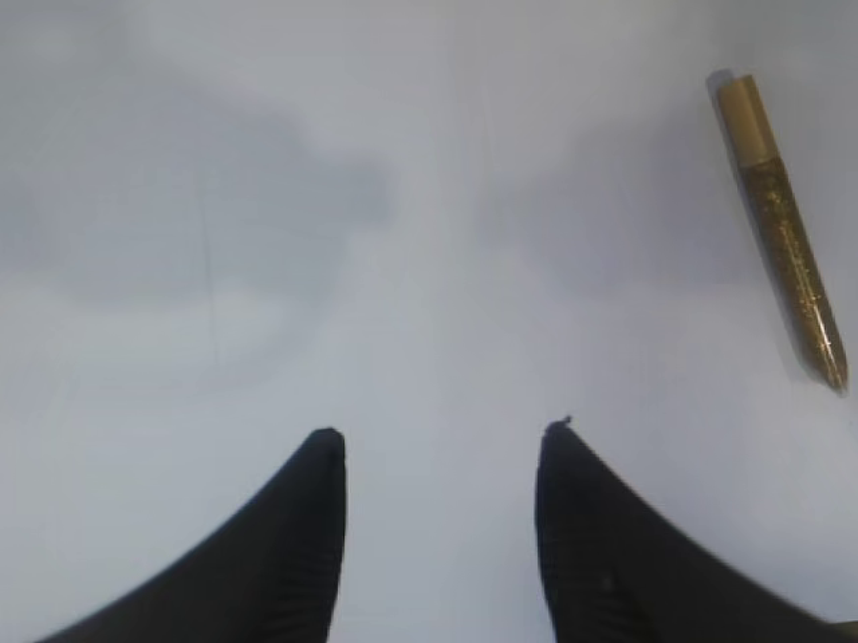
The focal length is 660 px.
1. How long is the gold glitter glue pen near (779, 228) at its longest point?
~12.1 cm
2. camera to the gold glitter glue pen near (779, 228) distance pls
~24.6 cm
